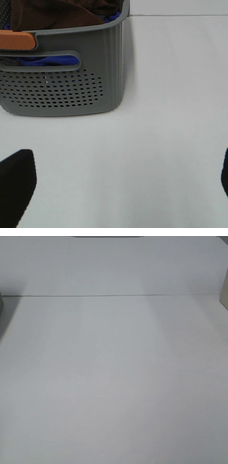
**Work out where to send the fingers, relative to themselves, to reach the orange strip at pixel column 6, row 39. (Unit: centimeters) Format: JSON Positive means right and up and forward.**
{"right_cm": -14.7, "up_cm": 4.4, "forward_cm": 19.9}

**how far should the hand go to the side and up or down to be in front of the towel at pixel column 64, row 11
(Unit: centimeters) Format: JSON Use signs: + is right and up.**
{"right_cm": -12.1, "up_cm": 7.7}

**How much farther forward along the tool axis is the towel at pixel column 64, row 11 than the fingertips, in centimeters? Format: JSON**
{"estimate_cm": 39.5}

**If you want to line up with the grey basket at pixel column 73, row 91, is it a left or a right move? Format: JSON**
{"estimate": "left"}

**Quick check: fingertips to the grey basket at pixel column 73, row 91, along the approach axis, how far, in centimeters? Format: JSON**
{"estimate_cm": 26.7}

